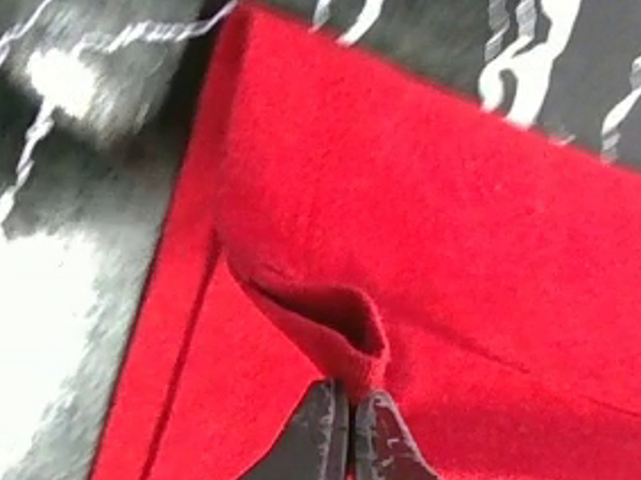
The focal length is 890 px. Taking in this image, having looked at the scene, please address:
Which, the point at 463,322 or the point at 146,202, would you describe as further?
the point at 463,322

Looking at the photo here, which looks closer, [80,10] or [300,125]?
[80,10]

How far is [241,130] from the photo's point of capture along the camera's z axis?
0.633ft

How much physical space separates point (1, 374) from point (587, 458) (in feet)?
0.543

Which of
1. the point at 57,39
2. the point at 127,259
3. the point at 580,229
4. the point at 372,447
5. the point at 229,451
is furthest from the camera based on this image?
the point at 580,229

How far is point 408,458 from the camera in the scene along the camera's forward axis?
106 mm

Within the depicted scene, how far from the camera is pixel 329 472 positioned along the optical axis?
0.333 ft

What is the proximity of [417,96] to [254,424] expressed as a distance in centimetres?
8.9

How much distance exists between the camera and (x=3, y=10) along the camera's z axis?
167mm

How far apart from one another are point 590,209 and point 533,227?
0.022 metres

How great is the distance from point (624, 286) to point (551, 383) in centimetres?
3.7

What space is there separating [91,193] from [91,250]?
12 mm

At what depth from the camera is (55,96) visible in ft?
0.577

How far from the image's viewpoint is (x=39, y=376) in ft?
0.635

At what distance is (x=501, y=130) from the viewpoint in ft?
0.742

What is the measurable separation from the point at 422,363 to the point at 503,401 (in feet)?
0.105

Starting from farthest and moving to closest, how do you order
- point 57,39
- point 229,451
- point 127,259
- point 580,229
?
point 580,229
point 229,451
point 127,259
point 57,39

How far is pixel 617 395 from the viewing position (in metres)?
0.260

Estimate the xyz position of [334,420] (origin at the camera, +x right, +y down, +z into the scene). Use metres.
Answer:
(0.002, 0.025, 0.121)

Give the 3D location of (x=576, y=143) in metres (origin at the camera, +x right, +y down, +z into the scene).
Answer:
(0.071, -0.026, 0.242)

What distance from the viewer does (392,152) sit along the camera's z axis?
21.2cm

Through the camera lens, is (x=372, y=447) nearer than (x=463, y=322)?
Yes

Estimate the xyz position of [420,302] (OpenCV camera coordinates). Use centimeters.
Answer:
(2.5, 1.6, 22.2)
